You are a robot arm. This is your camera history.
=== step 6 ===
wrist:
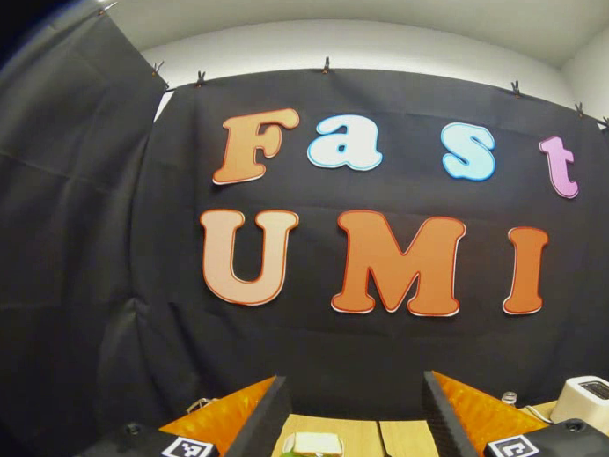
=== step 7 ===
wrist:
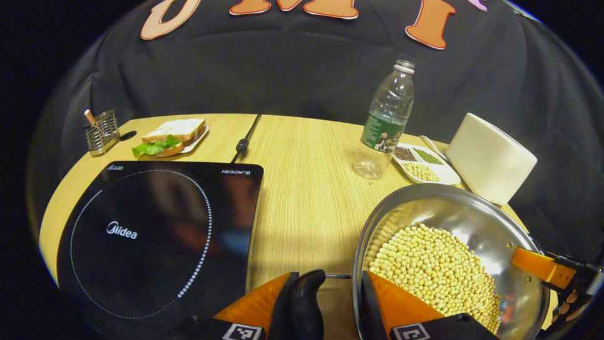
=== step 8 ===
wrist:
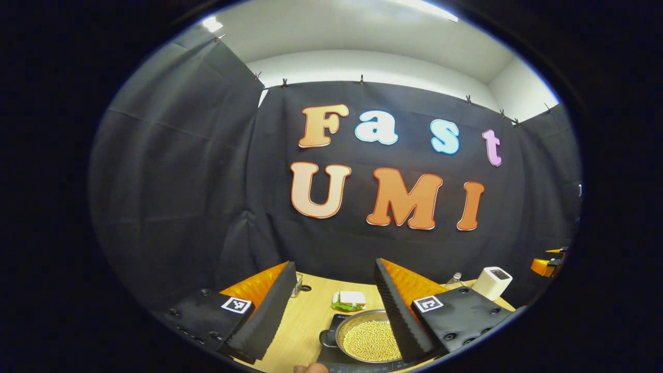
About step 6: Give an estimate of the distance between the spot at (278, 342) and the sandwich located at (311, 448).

367mm

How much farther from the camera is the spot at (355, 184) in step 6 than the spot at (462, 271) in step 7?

642mm

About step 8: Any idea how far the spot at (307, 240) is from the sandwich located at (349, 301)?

435mm

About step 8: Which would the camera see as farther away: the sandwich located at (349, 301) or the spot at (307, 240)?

the spot at (307, 240)

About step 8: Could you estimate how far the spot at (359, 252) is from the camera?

779mm

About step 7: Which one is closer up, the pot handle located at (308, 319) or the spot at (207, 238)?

the pot handle located at (308, 319)

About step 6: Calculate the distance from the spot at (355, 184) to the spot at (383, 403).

745mm

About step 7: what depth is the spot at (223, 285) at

113mm

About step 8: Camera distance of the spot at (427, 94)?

731mm

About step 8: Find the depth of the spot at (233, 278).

649mm

